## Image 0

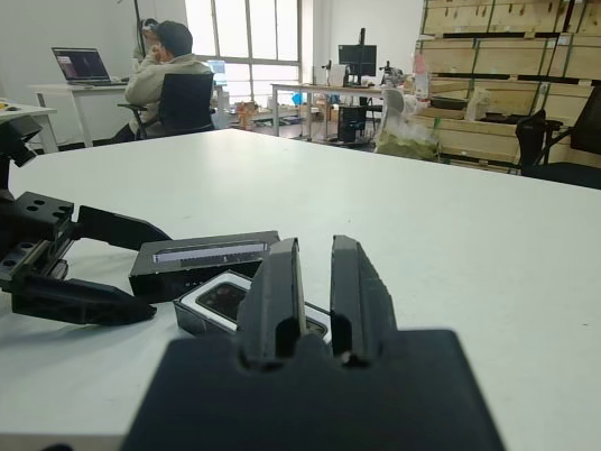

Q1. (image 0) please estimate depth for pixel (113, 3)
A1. I'd say 3.34 meters.

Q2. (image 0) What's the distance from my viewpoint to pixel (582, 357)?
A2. It's roughly 0.19 meters from the lens.

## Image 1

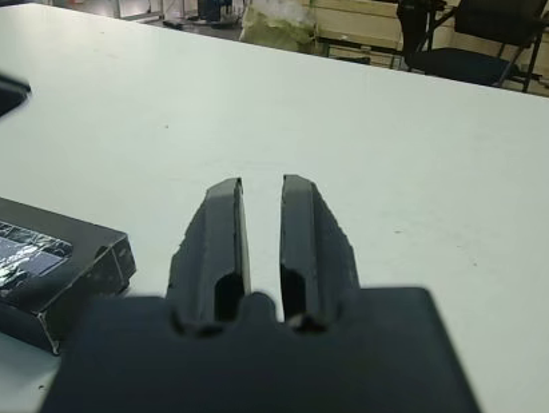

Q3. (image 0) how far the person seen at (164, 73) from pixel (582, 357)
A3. Just about 2.48 meters.

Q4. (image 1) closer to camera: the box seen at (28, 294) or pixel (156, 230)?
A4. The box seen at (28, 294) is the nearer one.

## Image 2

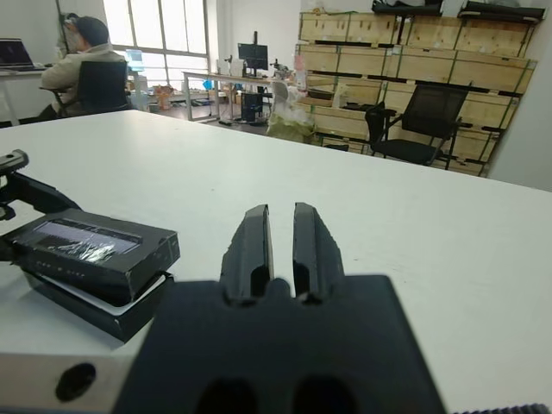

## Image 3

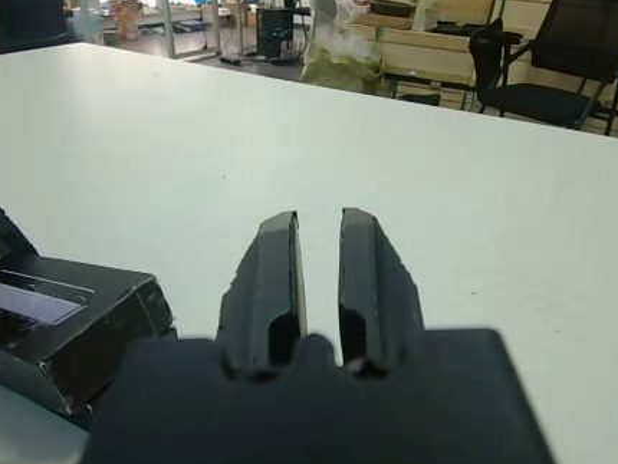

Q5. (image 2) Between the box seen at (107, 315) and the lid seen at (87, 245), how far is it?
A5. Somewhere around 0.05 meters.

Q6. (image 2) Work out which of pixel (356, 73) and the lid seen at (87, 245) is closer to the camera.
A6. The lid seen at (87, 245).

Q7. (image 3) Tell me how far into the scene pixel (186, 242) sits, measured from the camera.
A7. Depth: 0.30 meters.

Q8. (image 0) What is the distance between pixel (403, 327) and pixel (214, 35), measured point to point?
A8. Just about 4.95 meters.

